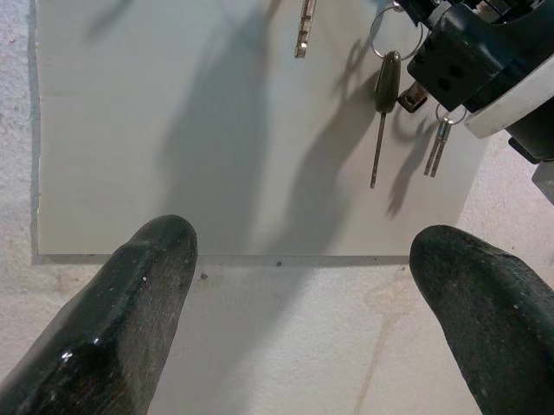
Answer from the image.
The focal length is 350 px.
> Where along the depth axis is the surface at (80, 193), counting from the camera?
183mm.
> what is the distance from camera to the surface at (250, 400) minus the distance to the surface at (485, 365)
226mm.
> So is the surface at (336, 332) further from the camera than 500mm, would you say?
No.
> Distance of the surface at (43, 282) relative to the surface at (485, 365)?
214mm.
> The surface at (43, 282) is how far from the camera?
196mm.
